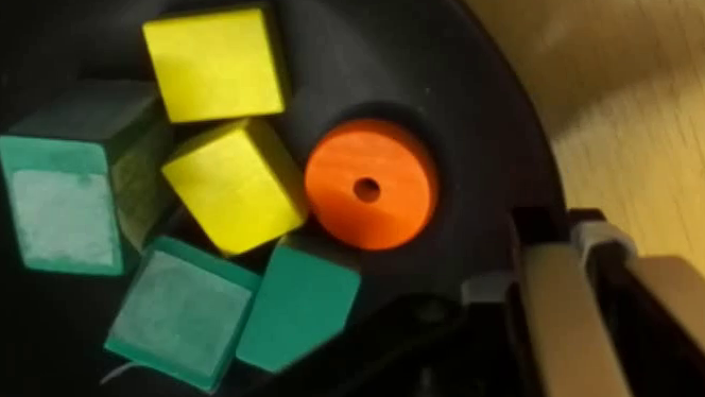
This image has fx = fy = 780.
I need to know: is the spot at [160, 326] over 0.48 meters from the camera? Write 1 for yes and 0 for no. 0
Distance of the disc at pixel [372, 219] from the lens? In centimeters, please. The depth is 21.4 centimeters.
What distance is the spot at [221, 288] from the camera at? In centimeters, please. Its depth is about 22.2 centimeters.
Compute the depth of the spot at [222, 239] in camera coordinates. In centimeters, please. Roughly 22.3 centimeters from the viewpoint.
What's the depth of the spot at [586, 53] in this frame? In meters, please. It's about 0.198 meters away.
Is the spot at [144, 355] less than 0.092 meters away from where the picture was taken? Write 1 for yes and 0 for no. 0
